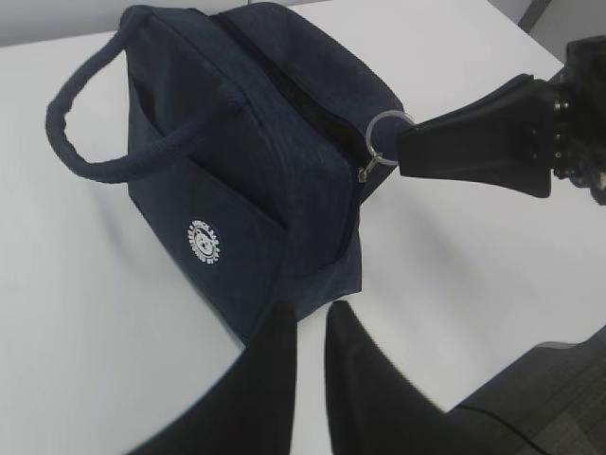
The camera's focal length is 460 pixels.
> quick check: the round white logo seen at (203, 237) left or right of the tool tip
A) left B) right
A)
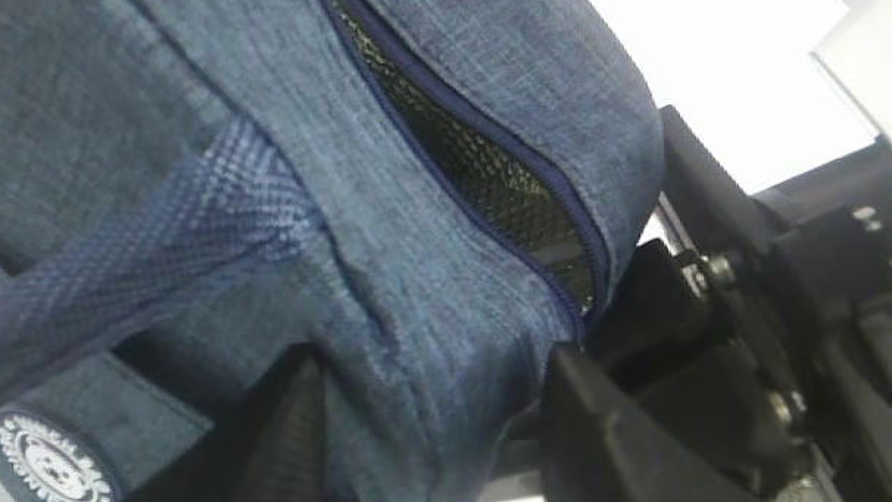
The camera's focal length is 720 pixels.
> quick check: the fabric seen at (147, 40) left or right of the tool tip
A) left B) right
A)
